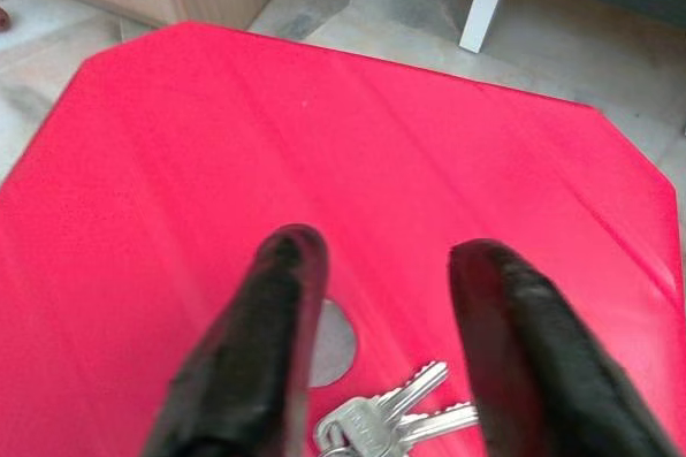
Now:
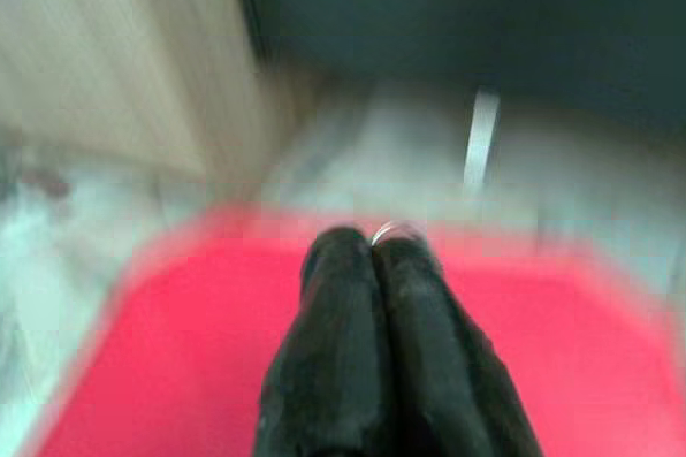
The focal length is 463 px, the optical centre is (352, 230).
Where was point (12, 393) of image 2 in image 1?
out of view
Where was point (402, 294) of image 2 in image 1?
on the gripper
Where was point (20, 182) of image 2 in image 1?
out of view
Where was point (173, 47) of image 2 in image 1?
out of view
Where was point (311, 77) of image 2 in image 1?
out of view
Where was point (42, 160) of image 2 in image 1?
out of view
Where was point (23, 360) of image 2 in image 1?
out of view
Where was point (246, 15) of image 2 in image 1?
out of view
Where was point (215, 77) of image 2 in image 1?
out of view
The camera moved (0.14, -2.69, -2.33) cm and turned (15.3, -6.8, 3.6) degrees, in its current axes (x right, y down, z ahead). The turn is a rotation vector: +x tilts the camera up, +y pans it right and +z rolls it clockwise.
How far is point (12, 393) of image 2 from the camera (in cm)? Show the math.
Same point in image 1: out of view, so can't triangulate
Depth: about 63.7 cm
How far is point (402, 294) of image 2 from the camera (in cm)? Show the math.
Same point in image 1: it moves with the camera, so can't triangulate
Depth: about 6.8 cm
